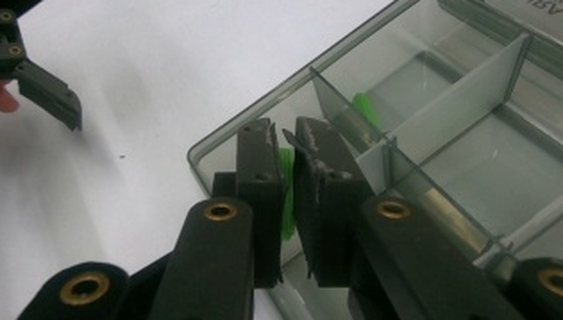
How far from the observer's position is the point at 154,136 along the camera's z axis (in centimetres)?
22.5

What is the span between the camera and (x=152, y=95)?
242mm

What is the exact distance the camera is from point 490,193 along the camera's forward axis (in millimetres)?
161

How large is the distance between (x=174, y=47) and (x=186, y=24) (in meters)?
0.021

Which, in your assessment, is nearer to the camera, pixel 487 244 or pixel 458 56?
pixel 487 244

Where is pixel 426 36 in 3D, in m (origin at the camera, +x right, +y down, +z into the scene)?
(0.071, -0.061, 0.196)

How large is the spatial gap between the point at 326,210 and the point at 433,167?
108 mm

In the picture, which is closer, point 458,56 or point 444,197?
point 444,197

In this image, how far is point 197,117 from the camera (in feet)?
0.732

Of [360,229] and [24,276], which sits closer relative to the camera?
[360,229]

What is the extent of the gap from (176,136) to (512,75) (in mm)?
165

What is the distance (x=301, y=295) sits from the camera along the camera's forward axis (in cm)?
16.1

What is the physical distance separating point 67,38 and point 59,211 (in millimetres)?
158

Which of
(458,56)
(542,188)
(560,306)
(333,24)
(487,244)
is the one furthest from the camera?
(333,24)

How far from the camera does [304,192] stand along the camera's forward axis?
92 mm

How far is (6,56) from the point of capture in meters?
0.186

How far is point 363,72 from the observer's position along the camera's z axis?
18.7 centimetres

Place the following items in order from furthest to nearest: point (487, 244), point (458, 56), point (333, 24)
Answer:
point (333, 24), point (458, 56), point (487, 244)

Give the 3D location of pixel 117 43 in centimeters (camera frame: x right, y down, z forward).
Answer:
(-12.1, -8.6, 27.9)

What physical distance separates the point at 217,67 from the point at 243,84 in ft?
0.085

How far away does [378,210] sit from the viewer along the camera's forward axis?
0.074 metres

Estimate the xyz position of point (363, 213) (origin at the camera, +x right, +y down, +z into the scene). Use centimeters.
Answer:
(1.5, 1.0, 7.3)

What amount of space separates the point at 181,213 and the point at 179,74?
0.097m
